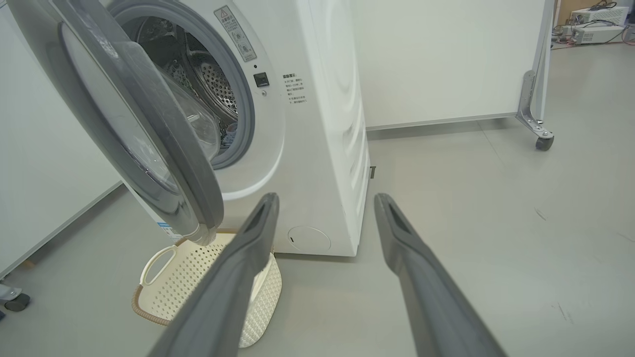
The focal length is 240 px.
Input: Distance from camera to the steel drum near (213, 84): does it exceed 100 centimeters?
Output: no
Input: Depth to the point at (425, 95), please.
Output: ~93.1 centimeters
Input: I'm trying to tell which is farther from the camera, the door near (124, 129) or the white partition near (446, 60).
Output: the white partition
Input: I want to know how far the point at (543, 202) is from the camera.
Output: ~63.9 centimeters
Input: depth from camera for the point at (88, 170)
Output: ~108.4 centimeters
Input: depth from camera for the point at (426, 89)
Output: ~91.5 centimeters
